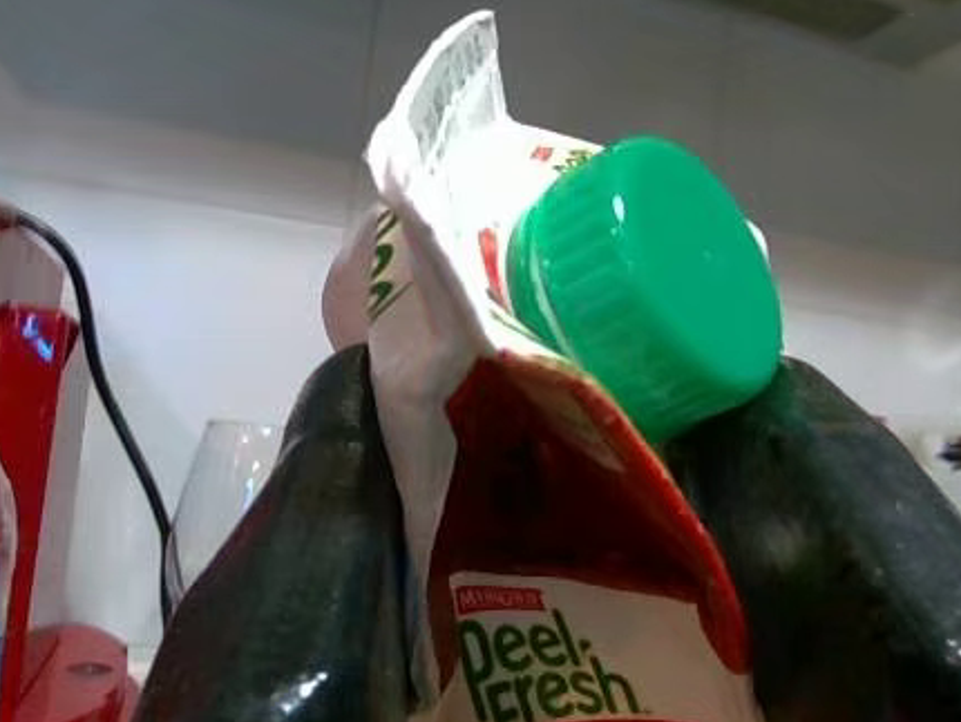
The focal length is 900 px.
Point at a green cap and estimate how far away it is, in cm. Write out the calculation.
Position in the image: (635, 267)
Edge pixels: (553, 183), (760, 390)
Apparent size = sqrt((760 - 553)^2 + (390 - 183)^2) = 293 px
Actual size ≈ 2.5 cm
Depth = focal length * actual size / apparent size = 900 * 2.5 / 293 = 7.7 cm
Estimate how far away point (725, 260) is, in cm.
7.7
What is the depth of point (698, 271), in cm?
7.4
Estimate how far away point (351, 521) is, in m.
0.066
